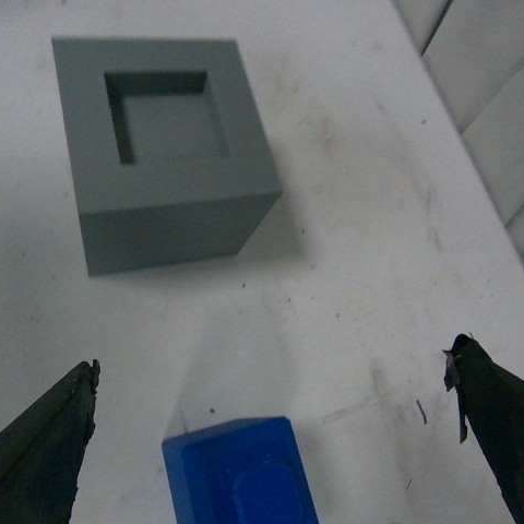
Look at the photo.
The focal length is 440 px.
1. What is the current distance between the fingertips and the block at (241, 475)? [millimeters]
68 mm
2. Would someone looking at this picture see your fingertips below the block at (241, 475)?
no
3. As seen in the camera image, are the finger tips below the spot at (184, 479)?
no
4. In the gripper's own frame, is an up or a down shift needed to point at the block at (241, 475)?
down
